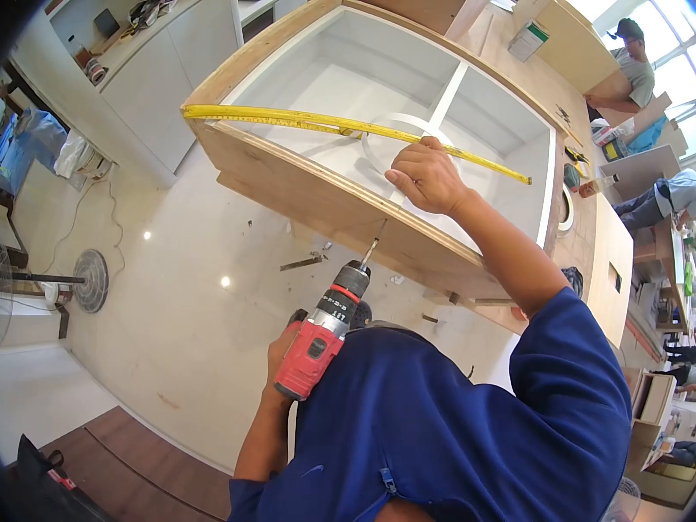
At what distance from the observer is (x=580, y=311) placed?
0.22 metres

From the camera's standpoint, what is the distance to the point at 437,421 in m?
0.20

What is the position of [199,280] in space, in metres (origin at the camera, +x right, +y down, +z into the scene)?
(-0.788, 0.100, 1.266)

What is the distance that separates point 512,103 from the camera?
1.595 ft

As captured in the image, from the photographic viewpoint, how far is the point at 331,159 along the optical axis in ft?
1.94

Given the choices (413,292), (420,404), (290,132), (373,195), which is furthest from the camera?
(413,292)

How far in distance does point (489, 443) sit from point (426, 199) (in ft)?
1.01

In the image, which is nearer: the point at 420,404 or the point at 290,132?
the point at 420,404

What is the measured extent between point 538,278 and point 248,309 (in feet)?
4.14

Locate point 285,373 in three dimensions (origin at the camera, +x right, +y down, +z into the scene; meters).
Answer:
(-0.075, 0.131, 0.290)

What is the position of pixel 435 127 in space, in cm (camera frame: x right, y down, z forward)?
(14.7, -23.0, 40.1)

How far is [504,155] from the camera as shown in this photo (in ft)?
2.21

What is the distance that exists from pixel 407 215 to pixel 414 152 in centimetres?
9.9

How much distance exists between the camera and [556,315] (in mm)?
239

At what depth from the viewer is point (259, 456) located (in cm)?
32.1

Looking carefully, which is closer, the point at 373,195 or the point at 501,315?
the point at 373,195

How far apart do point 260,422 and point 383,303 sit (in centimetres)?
110.5

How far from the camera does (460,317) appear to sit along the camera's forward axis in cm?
132.8

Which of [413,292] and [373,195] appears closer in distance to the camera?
[373,195]

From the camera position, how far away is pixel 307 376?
293mm

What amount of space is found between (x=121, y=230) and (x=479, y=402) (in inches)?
72.08

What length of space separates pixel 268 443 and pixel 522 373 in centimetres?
36.9

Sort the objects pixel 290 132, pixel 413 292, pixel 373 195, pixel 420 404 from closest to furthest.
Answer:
1. pixel 420 404
2. pixel 373 195
3. pixel 290 132
4. pixel 413 292
